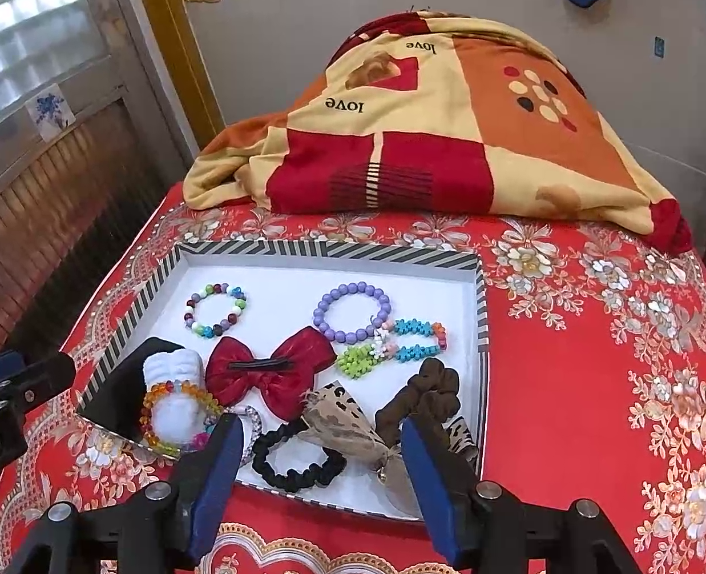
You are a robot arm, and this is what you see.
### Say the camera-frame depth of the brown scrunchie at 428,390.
23.0 cm

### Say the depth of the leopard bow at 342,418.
21.1 cm

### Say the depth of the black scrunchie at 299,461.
22.5 cm

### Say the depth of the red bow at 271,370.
26.4 cm

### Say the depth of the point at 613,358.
25.5 cm

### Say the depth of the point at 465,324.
29.5 cm

